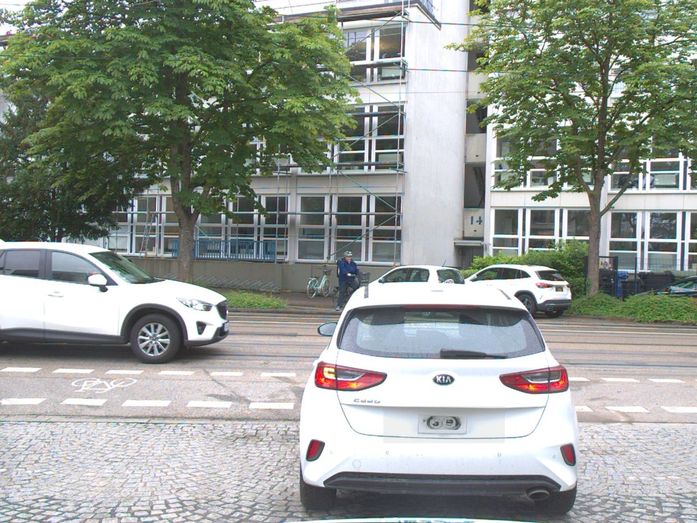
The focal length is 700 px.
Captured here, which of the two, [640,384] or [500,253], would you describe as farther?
[500,253]

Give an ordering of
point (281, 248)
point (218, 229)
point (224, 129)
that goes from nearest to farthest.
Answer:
point (224, 129)
point (281, 248)
point (218, 229)

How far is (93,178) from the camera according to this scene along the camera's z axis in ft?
85.9

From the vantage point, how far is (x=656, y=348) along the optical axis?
13.6m

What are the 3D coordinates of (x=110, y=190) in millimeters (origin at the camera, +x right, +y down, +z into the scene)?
(-9377, -2684, 28217)

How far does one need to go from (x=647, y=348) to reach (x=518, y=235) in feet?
70.0

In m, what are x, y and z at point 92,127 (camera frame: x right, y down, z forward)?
(-7.99, -4.00, 22.34)

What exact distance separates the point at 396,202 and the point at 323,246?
5.87 m

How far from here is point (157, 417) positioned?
7704 mm

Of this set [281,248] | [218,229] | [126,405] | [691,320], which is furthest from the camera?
[218,229]

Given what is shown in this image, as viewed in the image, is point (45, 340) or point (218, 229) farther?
point (218, 229)

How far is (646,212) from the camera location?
33629 mm

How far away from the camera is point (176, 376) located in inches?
382

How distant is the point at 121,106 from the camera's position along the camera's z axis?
19.4 m

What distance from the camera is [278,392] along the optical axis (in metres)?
8.92

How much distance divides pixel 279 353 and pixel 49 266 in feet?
12.8

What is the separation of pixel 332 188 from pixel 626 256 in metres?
15.0

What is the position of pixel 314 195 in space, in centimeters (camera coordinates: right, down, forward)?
(-153, -283, 3163)

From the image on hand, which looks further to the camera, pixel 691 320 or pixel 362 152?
pixel 362 152

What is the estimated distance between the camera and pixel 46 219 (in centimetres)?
2627

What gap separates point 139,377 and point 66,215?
18181mm

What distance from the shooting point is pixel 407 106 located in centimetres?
2966

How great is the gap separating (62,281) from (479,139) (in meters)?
28.8
